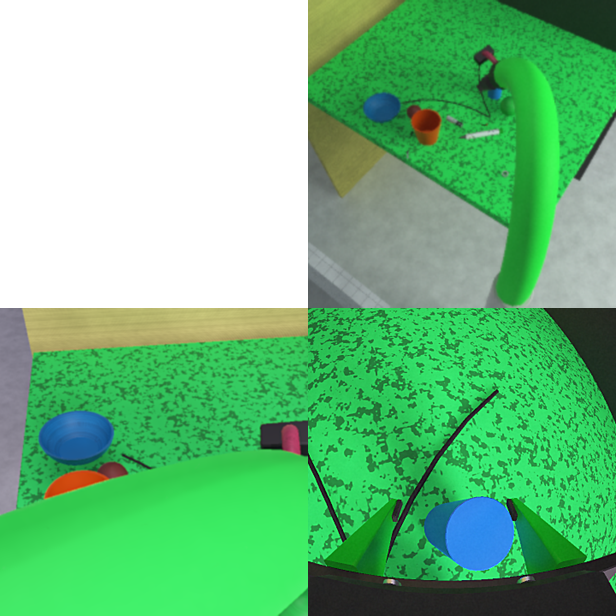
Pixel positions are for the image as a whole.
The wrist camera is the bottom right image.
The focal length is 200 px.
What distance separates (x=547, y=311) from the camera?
0.361 metres

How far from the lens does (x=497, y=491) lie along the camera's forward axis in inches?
7.21

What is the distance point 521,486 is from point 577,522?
0.103m

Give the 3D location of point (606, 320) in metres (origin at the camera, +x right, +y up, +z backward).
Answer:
(0.298, 0.282, -0.247)

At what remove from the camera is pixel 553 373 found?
273mm

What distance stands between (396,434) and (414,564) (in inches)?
4.41

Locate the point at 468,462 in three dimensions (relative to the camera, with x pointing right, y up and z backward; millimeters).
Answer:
(6, 0, -180)

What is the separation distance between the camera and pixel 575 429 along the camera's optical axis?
0.829ft

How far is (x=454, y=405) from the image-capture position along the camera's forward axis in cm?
19.2

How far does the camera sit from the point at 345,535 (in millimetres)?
129

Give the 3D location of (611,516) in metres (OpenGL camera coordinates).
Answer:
(0.240, -0.085, -0.243)

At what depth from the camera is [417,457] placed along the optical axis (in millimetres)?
165

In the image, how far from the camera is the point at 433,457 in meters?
0.170

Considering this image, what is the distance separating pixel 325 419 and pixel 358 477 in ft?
0.212

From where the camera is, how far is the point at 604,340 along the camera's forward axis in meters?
0.273

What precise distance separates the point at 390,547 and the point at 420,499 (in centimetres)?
4.7

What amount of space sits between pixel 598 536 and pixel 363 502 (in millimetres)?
298
